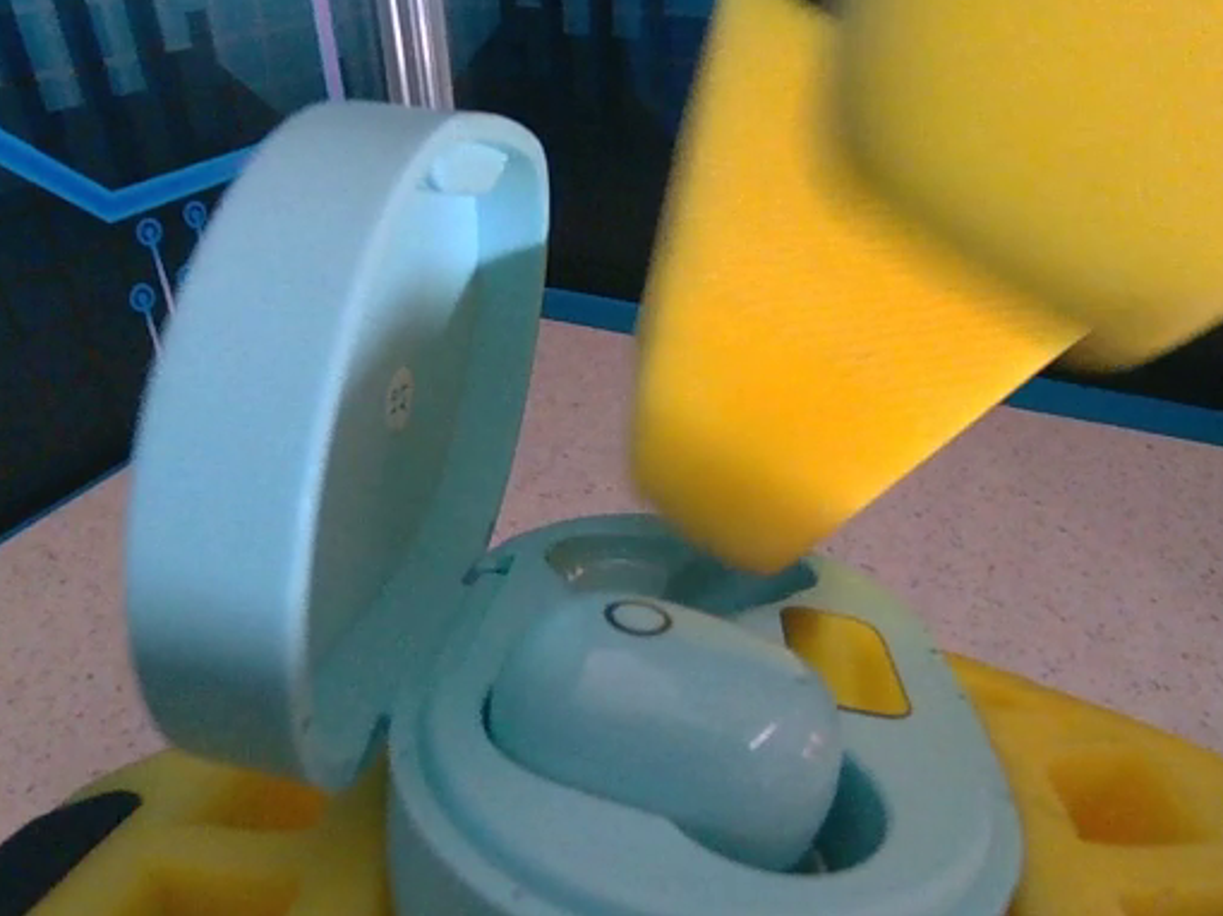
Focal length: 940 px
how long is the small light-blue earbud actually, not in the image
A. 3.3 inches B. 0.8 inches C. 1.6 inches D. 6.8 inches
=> B.
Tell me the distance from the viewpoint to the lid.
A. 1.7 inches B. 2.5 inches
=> A.
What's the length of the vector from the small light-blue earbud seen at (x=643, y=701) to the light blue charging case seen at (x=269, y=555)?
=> 0.9 inches
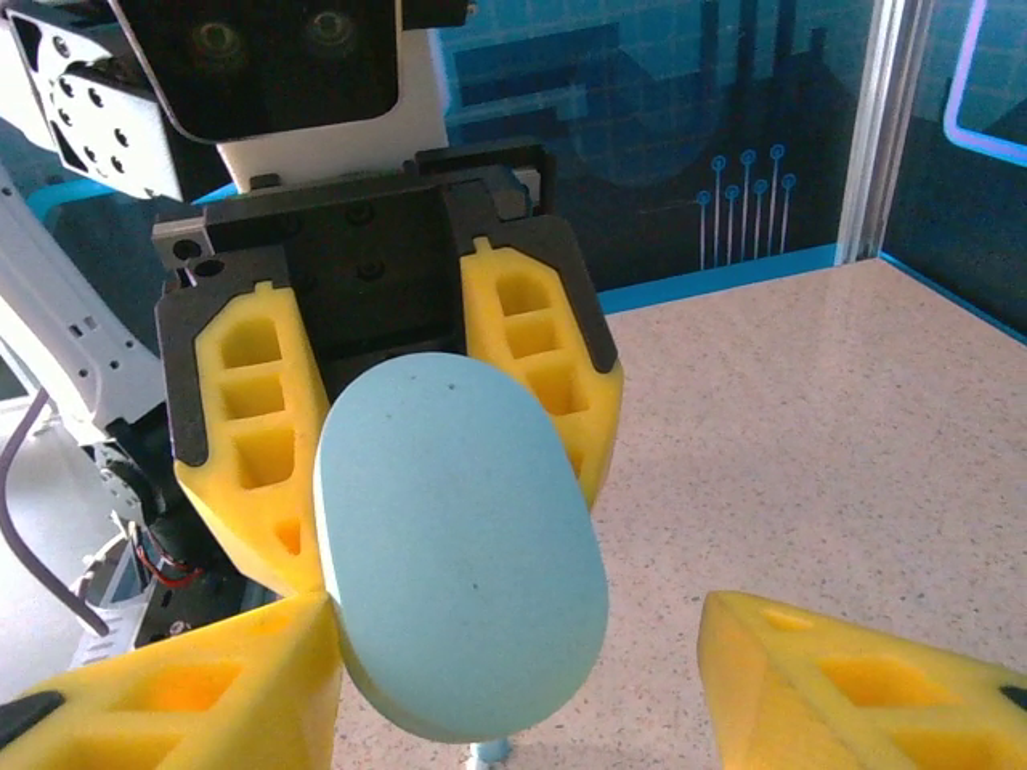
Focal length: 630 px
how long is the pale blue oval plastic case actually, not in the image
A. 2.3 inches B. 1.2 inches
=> A.
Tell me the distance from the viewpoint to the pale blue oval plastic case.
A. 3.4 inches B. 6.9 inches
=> A.
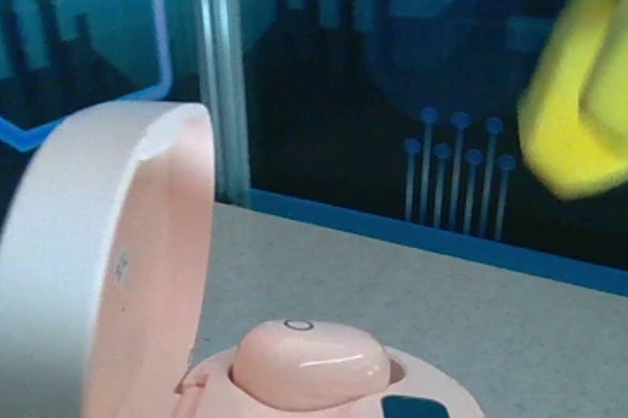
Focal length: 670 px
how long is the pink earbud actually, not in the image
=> 0.8 inches
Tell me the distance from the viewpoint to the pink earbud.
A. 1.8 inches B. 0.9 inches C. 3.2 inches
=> C.
